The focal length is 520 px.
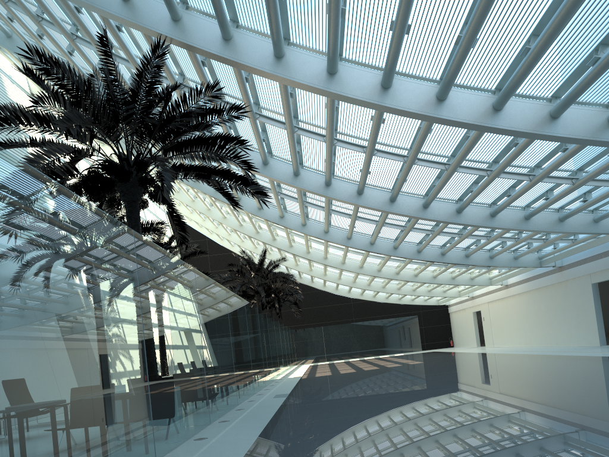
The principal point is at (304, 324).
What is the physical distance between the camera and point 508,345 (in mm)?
27676

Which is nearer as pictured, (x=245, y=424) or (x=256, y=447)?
(x=256, y=447)

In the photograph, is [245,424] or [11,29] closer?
[245,424]

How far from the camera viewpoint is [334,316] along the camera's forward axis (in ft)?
130

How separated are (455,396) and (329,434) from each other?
11.3 feet

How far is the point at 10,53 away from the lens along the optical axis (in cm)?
1815

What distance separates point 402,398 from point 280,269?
30.5m

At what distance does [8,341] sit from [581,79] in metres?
8.26

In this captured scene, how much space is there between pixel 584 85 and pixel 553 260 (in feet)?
42.8

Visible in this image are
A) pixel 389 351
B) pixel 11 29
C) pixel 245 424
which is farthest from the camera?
pixel 389 351

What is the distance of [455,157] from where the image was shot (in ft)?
36.8

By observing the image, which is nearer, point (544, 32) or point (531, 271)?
point (544, 32)

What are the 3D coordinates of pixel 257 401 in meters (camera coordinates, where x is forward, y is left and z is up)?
(12.03, 1.08, -1.77)

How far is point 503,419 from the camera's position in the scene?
6.26m

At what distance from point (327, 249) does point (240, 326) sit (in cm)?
1253

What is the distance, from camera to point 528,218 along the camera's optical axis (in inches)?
574

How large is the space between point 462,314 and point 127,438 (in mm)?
33357

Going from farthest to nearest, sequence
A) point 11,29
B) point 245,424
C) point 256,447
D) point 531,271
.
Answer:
point 531,271 > point 11,29 > point 245,424 > point 256,447

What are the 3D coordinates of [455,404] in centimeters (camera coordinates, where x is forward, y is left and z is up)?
(797, -233, -123)

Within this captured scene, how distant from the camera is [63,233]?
4.26 metres

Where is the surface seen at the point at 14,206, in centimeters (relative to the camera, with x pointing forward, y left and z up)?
(359, 200, 82)

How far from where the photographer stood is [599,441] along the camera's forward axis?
4.60 metres

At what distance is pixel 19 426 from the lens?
3348 millimetres
